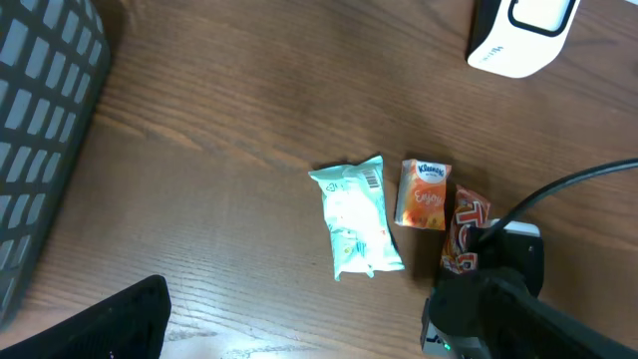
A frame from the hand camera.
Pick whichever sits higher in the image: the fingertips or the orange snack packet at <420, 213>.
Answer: The orange snack packet at <420, 213>
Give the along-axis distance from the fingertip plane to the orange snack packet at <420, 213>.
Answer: 226 millimetres
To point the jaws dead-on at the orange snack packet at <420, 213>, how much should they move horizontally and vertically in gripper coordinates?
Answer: Right by 106 millimetres / down by 113 millimetres
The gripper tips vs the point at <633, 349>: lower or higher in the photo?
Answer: Higher
